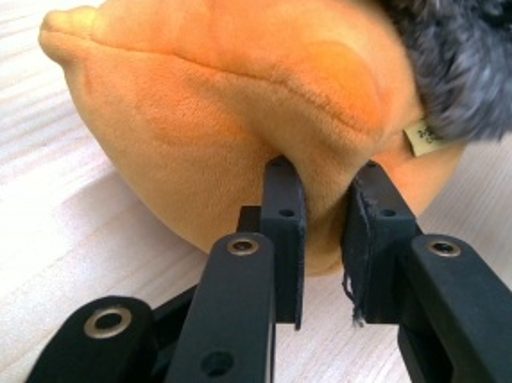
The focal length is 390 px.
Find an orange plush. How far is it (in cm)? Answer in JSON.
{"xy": [237, 63], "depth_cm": 9.0}
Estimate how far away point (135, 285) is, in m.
0.141
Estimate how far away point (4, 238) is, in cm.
13.7
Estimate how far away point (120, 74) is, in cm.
9.8
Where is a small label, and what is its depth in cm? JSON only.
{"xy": [426, 142], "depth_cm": 10.7}
